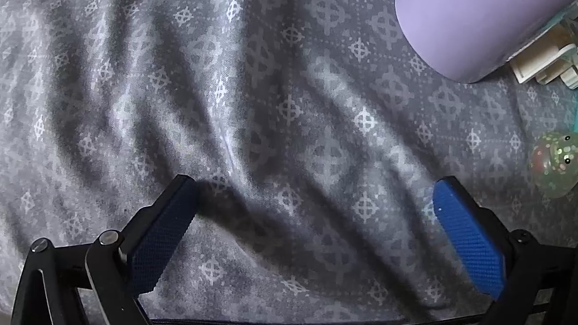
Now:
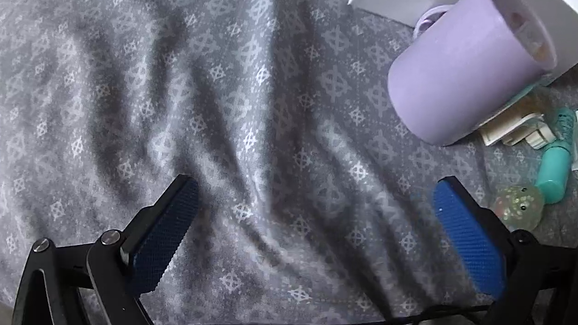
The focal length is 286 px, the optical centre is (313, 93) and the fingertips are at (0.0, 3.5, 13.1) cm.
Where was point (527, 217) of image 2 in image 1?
[571, 172]
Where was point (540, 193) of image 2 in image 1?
out of view
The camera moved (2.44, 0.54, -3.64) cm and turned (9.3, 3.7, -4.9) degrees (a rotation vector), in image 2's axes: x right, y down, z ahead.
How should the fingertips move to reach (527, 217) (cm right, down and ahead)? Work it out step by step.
Same point in image 1: (571, 172)
Lens distortion: too large to triangulate
Estimated depth: about 16.2 cm
Right of the camera: about 16.9 cm
Down from the camera: about 9.8 cm
From the fingertips = (right, down, depth) - fingertips = (16.9, 9.8, 16.2) - (0.0, 3.5, 13.1) = (16.9, 6.3, 3.1) cm
Between the fingers? no
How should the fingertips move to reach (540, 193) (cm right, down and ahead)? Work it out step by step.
Same point in image 1: out of view, so can't triangulate
Estimated depth: about 17.1 cm
Right of the camera: about 18.9 cm
Down from the camera: about 8.4 cm
From the fingertips = (right, down, depth) - fingertips = (18.9, 8.4, 17.1) - (0.0, 3.5, 13.1) = (18.9, 4.9, 4.0) cm
Between the fingers? no
